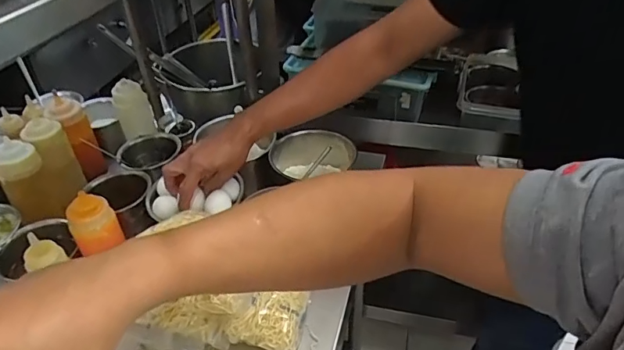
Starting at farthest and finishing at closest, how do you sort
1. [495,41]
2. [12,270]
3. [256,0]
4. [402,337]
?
[402,337] → [495,41] → [256,0] → [12,270]

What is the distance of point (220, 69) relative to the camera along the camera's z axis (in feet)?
4.02

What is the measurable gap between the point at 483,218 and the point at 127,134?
804 mm

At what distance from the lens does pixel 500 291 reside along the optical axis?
0.32 m

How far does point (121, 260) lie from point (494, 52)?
3.848ft

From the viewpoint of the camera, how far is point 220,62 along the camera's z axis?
3.977 feet

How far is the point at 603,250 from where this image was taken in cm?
25.1

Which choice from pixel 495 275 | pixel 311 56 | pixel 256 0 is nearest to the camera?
pixel 495 275

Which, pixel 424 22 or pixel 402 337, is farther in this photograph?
pixel 402 337

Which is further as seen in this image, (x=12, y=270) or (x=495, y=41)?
(x=495, y=41)

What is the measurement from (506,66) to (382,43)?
22.19 inches

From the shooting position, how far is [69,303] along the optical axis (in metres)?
0.26

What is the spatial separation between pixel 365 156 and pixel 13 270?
2.139 feet

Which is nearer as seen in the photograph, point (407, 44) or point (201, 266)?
point (201, 266)

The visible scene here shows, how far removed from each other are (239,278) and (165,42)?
2.49 metres

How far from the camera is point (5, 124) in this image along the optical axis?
83.1cm

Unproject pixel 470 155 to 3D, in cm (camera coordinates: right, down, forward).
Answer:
(34.2, -4.3, 99.1)

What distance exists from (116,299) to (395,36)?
1.854 ft

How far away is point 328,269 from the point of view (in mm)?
354

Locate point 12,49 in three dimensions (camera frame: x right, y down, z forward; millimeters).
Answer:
(-917, -384, 1405)

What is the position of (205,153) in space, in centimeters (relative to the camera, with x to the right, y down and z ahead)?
(-15.9, -3.2, 68.4)

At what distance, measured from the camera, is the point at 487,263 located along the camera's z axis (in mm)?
326

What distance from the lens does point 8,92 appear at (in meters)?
1.51
